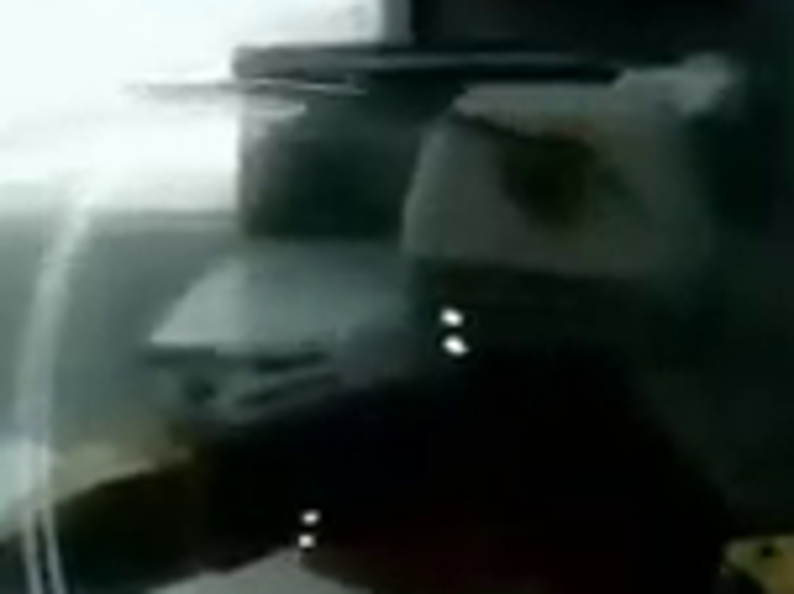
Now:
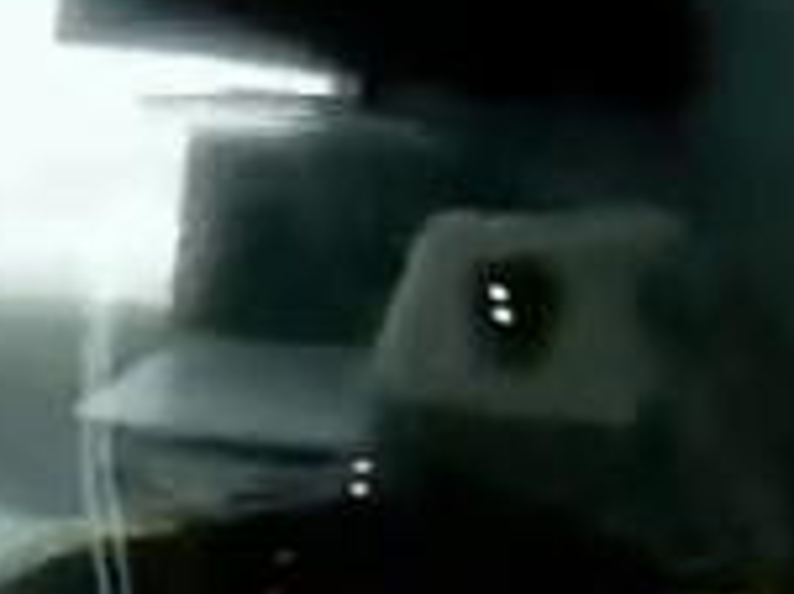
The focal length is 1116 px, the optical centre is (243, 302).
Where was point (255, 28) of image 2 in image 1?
out of view
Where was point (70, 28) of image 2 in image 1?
out of view
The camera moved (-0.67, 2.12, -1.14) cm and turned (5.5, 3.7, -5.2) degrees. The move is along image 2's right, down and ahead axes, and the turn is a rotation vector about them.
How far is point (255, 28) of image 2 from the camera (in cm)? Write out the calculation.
Match in image 1: out of view, so can't triangulate
Depth ≈ 95.4 cm
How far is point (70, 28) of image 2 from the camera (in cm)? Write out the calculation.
Match in image 1: out of view, so can't triangulate
Depth ≈ 91.9 cm
